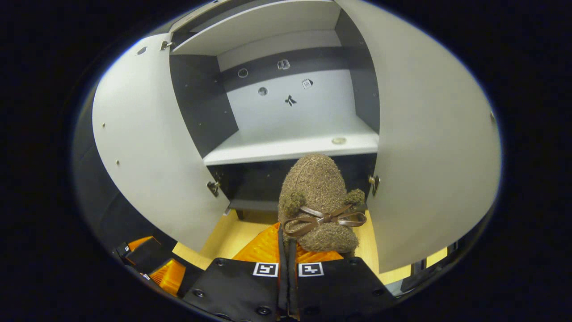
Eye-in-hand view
Looking through the camera, pixel (194,190) is about 33.0 centimeters away.
The estimated depth of pixel (255,173) from the camera is 58.9 centimeters.
Looking through the camera, pixel (330,256) is about 7.7 centimeters away.
